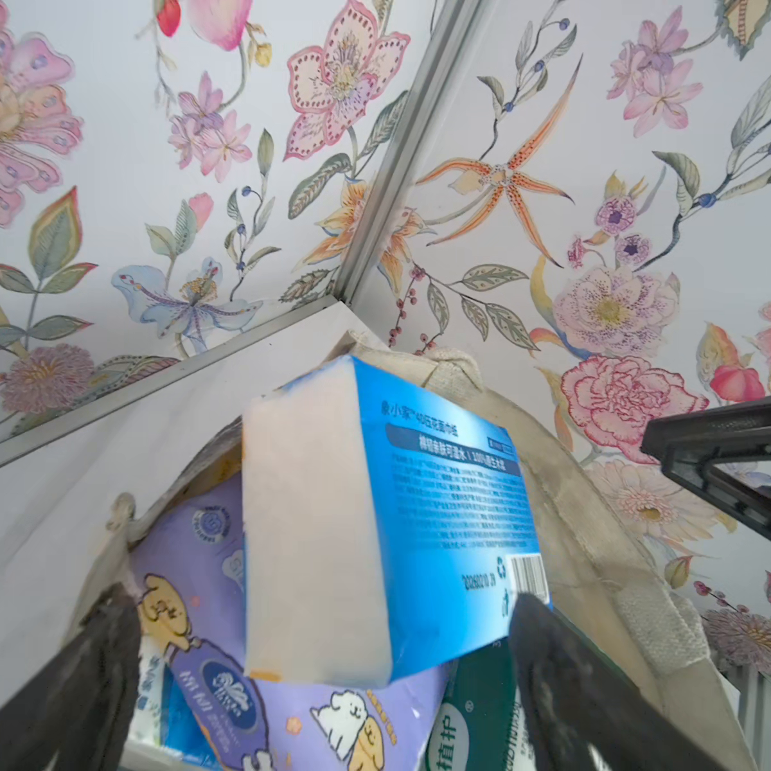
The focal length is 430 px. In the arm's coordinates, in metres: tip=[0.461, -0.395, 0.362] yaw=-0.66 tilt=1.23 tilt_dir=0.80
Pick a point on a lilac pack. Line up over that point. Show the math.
Lilac pack: pixel (279, 726)
Spot straight below the gripper: (277, 668)
Offset right in the image ≈ 0.009 m
Offset up in the image ≈ -0.010 m
Image right, in the arm's axes = (cos(yaw), sin(yaw)) = (cos(-0.66), sin(-0.66)) = (0.790, -0.613)
Image up, in the arm's axes = (-sin(yaw), cos(yaw)) = (0.613, 0.790)
Move = offset right · image right + offset up · image up = 0.009 · (0.790, -0.613) + (-0.010) · (0.613, 0.790) = (0.001, -0.013) m
Target = tip + move = (0.461, -0.395) + (0.001, -0.013) = (0.462, -0.408) m
Length of the move = √(0.001² + (-0.013)²) = 0.013 m
Lined up to begin with (within 0.02 m)? 0.013 < 0.02, so yes
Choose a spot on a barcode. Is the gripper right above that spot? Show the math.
Barcode: pixel (523, 563)
Spot straight below the gripper: (277, 668)
Offset right in the image ≈ 0.101 m
Offset up in the image ≈ 0.040 m
Image right, in the arm's axes = (cos(yaw), sin(yaw)) = (cos(-0.66), sin(-0.66)) = (0.790, -0.613)
Image up, in the arm's axes = (-sin(yaw), cos(yaw)) = (0.613, 0.790)
Move = offset right · image right + offset up · image up = 0.101 · (0.790, -0.613) + 0.040 · (0.613, 0.790) = (0.104, -0.030) m
Target = tip + move = (0.461, -0.395) + (0.104, -0.030) = (0.565, -0.425) m
Length of the move = √(0.104² + (-0.030)²) = 0.108 m
Lined up (within 0.02 m)? 0.108 ≥ 0.02, so no
